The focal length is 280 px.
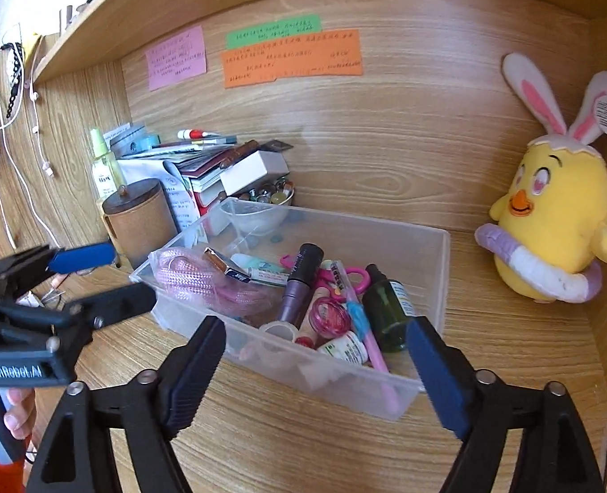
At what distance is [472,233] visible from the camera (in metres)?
0.345

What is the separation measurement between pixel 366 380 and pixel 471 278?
213mm

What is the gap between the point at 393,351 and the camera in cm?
20.7

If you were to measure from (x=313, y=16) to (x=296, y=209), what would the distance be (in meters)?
0.257

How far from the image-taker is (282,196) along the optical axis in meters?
0.363

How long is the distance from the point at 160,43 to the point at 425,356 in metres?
0.557

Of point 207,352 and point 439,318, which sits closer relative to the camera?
point 207,352

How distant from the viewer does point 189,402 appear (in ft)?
0.230

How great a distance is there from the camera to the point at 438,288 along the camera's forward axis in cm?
18.4

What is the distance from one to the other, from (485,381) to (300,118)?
1.217 feet

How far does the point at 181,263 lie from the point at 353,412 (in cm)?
17.5

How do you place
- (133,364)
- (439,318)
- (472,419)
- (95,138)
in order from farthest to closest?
(95,138), (133,364), (439,318), (472,419)

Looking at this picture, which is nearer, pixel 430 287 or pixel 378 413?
pixel 378 413

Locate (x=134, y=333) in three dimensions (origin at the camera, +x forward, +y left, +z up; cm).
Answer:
(26.2, 19.4, -9.8)

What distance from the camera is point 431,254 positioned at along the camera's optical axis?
0.249m

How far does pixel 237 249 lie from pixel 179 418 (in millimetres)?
294

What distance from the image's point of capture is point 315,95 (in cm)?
32.9

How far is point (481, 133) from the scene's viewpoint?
272 mm

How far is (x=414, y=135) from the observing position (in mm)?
312

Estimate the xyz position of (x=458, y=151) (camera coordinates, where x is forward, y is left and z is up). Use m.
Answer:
(0.299, -0.197, 0.123)

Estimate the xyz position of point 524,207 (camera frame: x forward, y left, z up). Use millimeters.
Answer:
(201, -212, 38)

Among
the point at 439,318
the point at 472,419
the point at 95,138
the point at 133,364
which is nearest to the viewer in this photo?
the point at 472,419

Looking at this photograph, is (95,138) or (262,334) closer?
(262,334)
